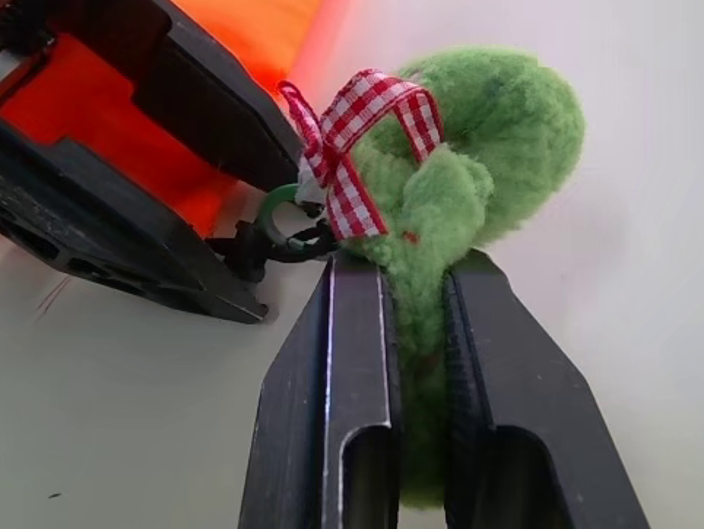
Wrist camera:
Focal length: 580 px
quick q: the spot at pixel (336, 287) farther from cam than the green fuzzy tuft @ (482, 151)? No.
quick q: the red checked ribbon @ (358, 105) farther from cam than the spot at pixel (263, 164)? No.
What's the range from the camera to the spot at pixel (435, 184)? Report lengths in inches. Around 3.2 in.
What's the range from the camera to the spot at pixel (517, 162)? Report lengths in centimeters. Looks like 9.5 cm.
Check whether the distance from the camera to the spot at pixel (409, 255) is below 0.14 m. Yes.
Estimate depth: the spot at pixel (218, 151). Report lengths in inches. Around 5.6 in.
